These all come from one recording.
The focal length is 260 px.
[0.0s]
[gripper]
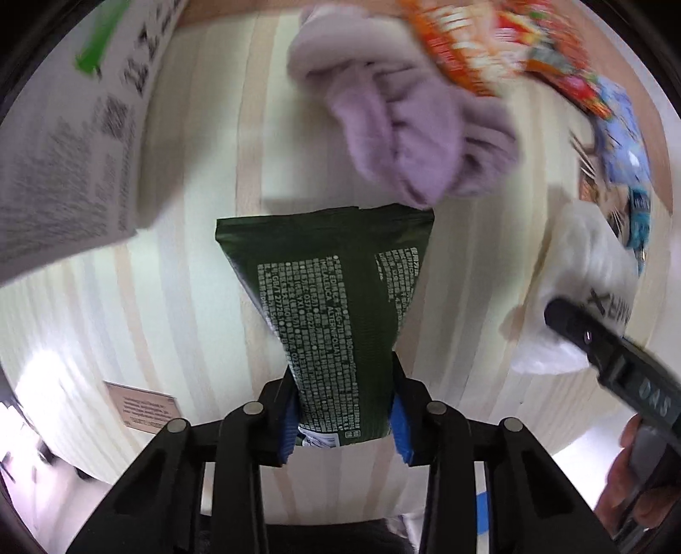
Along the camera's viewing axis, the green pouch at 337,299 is 0.09 m out.
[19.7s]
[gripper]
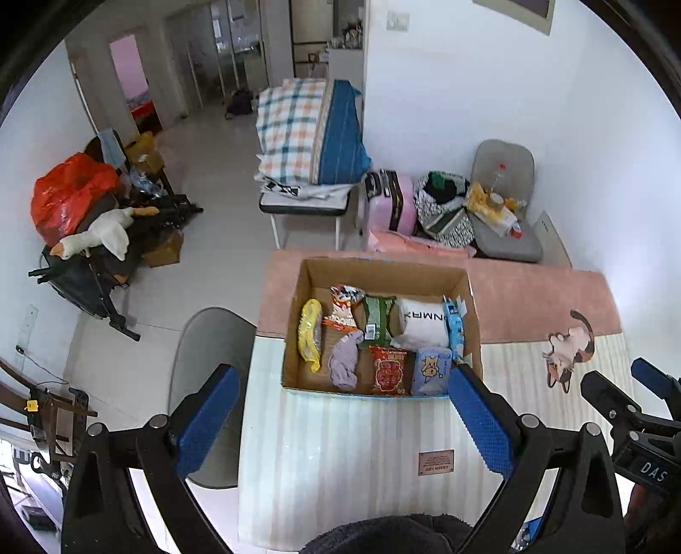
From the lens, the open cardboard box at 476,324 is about 0.43 m away.
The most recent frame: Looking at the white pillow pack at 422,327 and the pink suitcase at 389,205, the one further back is the pink suitcase.
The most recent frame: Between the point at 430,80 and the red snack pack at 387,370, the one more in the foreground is the red snack pack at 387,370.
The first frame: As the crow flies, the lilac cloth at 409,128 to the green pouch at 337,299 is 0.07 m.
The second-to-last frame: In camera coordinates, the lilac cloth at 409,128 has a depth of 0.08 m.
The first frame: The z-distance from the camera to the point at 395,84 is 0.07 m.
